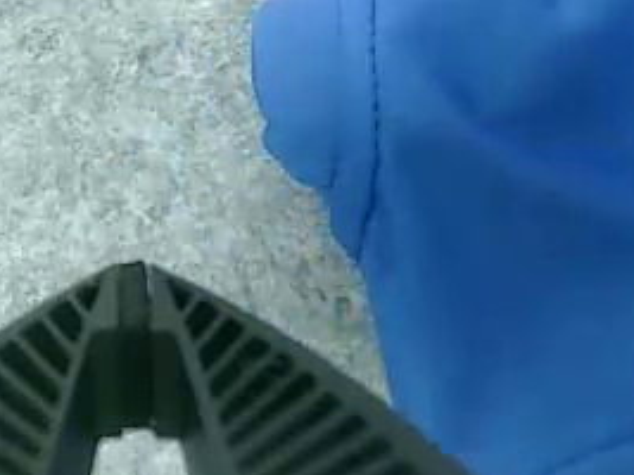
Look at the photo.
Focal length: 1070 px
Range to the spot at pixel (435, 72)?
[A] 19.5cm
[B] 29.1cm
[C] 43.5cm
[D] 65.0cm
A
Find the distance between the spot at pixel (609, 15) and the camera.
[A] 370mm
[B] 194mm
B
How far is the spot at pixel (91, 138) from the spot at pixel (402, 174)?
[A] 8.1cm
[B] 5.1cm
A
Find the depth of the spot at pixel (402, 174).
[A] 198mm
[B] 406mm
A
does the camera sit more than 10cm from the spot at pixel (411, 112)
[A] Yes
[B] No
A
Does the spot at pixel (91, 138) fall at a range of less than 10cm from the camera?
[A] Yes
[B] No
B
